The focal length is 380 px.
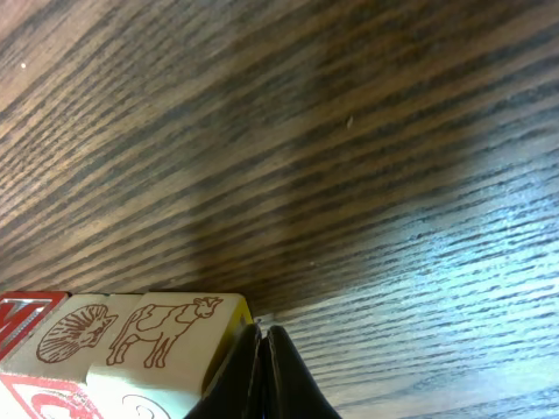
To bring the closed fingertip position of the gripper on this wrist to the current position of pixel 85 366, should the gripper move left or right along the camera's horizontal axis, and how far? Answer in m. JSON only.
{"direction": "left", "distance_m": 0.042}

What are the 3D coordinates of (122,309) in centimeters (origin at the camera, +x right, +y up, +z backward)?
(-4.4, -2.8, -10.4)

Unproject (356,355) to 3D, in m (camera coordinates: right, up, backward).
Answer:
(0.021, -0.039, -0.102)

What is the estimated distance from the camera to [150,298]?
0.105 metres

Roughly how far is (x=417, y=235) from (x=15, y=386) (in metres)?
0.105

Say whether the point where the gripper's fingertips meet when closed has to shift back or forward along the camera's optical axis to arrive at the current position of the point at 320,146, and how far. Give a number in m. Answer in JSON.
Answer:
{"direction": "back", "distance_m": 0.020}

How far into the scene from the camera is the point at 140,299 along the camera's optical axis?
0.107m

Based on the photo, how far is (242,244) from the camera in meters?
0.092

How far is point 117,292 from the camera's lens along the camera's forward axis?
0.112 meters

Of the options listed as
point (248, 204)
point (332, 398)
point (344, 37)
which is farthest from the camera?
point (332, 398)

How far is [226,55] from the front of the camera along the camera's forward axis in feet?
0.230

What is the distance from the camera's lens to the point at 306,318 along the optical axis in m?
0.099

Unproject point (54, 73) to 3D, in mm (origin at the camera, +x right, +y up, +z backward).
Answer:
(-49, 30, -80)

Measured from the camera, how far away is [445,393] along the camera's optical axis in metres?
0.101

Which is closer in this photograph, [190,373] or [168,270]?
[190,373]

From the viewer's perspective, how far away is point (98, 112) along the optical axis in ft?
0.269

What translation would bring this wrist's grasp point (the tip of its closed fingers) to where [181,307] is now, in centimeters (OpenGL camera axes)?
(-2.1, 0.8, -0.4)

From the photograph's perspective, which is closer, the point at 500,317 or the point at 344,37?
the point at 344,37

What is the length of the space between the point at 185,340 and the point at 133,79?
5.9 cm

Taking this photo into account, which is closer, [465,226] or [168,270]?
[465,226]

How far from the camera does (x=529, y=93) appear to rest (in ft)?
0.206

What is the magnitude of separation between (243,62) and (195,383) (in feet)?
0.212

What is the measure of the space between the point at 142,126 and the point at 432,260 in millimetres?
69

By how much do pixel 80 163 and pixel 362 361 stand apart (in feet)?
0.291

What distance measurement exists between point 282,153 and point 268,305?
1.71 inches

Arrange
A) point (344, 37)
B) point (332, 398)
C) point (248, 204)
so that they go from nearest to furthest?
point (344, 37) → point (248, 204) → point (332, 398)

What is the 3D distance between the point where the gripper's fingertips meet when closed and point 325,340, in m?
0.018
